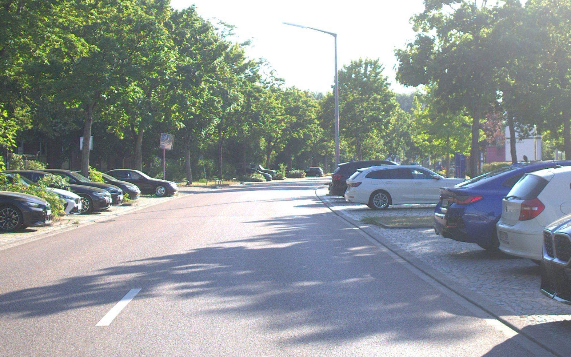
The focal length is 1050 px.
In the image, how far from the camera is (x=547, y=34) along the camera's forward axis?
2384 cm

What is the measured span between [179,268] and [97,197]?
2243cm

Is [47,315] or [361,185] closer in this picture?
[47,315]

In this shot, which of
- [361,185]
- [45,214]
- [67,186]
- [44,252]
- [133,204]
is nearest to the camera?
[44,252]

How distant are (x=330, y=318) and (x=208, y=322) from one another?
1271 mm

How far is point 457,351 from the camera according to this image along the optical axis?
8.75 metres

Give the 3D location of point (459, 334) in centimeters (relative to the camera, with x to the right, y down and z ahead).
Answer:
(158, 140, 955)

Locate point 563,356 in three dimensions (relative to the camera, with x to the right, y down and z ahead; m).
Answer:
(2.22, 1.41, 8.42)

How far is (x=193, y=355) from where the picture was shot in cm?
844

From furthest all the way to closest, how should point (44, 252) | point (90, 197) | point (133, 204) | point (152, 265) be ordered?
point (133, 204), point (90, 197), point (44, 252), point (152, 265)

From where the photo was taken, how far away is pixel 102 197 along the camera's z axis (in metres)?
37.4

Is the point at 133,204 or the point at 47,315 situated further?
the point at 133,204

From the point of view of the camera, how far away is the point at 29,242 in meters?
23.2

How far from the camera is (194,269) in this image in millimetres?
15586

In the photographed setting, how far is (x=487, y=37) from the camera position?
83.9ft

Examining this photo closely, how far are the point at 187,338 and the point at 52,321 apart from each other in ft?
5.94

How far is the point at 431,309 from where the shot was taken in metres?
11.3

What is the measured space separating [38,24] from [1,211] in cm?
593

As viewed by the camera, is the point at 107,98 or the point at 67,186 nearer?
the point at 67,186

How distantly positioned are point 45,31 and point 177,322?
20872 mm

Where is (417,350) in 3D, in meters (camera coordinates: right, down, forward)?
(1.10, 1.42, 8.79)

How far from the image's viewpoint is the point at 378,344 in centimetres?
896

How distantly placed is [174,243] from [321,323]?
11.0 m
